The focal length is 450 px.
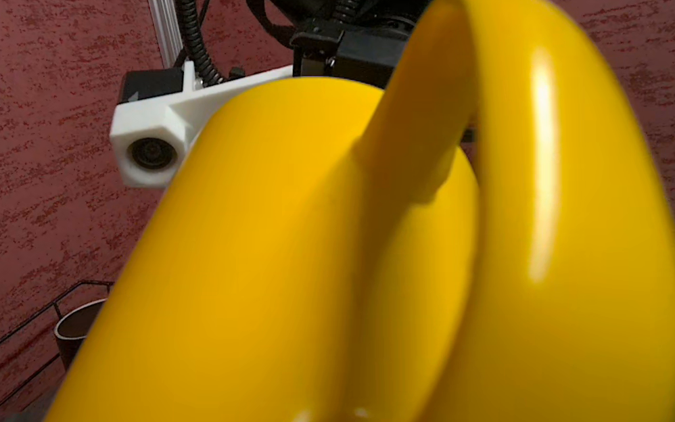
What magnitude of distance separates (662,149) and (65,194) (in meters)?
0.825

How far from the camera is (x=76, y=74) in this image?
635 mm

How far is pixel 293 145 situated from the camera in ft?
0.280

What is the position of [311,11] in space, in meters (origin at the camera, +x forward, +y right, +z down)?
(0.226, -0.014, -0.095)

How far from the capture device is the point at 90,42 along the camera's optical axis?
0.657 m

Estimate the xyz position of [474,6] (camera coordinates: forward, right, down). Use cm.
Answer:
(6.0, 1.7, -2.4)

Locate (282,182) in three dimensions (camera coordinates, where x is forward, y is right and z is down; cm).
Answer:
(8.0, -1.0, -0.5)

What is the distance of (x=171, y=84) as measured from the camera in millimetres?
193

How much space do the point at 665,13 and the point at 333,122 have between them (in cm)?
70.0

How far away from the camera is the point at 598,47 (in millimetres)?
660

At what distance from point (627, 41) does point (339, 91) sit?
68.6 cm

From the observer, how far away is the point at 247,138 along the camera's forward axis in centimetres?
8.7

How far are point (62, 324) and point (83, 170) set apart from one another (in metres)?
0.270

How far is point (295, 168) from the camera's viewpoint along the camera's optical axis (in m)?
0.082

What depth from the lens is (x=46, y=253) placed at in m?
0.589

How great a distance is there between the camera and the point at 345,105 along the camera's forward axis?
0.308ft
